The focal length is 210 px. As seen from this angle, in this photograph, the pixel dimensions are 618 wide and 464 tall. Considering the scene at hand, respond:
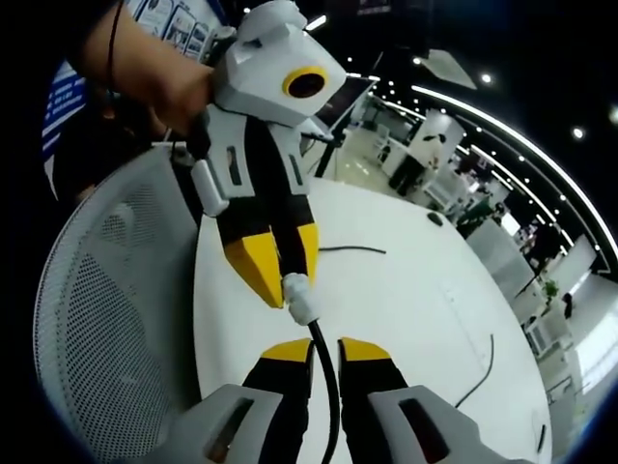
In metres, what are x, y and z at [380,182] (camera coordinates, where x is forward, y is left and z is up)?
(3.595, -1.179, 1.082)

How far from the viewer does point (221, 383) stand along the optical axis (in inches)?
6.94

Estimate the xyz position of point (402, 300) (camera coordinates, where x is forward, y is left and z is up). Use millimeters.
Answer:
(403, -182, -130)

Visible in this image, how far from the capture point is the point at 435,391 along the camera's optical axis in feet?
0.826

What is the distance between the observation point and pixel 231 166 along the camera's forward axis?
0.338 ft

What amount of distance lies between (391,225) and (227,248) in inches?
24.10

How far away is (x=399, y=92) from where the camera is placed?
177.05 inches

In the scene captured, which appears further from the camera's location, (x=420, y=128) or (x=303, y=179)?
(x=420, y=128)

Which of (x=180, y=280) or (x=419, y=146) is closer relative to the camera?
(x=180, y=280)

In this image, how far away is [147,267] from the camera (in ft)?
0.615

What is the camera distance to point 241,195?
0.104 metres

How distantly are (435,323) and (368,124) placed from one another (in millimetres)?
5857

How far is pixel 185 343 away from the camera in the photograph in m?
0.197

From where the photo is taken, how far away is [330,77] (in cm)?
10.1

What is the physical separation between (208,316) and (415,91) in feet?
21.263

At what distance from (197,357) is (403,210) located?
84.1cm
